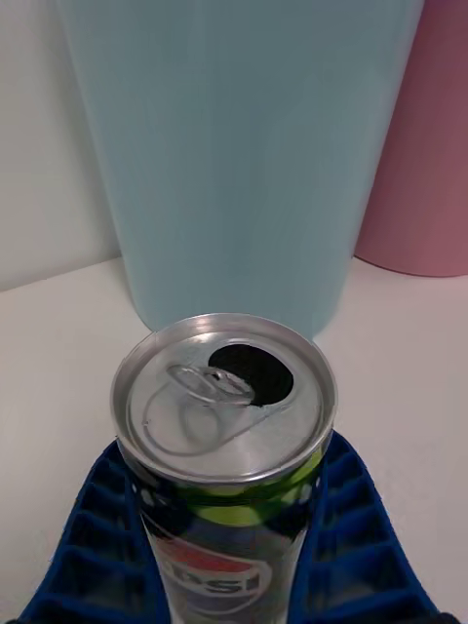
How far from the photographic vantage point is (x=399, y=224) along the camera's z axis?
267 millimetres

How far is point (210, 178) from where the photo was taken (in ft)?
0.509

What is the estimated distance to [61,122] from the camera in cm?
23.7

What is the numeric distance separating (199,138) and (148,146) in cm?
2.4

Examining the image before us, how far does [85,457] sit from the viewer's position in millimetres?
187

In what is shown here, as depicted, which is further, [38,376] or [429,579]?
[38,376]

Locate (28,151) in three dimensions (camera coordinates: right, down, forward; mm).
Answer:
(-128, -102, 239)

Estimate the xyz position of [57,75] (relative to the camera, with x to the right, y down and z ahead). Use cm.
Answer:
(-10.3, -14.0, 22.2)

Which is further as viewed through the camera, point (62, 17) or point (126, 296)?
point (126, 296)

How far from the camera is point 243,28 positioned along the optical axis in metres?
0.117

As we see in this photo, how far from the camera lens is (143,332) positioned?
249 millimetres

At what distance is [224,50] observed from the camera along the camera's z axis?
0.398 ft

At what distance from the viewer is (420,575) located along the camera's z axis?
14.7cm

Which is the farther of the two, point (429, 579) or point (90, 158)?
point (90, 158)

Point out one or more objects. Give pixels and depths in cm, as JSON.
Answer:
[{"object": "pink bin", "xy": [418, 176], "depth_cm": 24.1}]

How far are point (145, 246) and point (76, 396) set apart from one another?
0.093 metres

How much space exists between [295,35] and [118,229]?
0.439 feet

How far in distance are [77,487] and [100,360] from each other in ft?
0.256
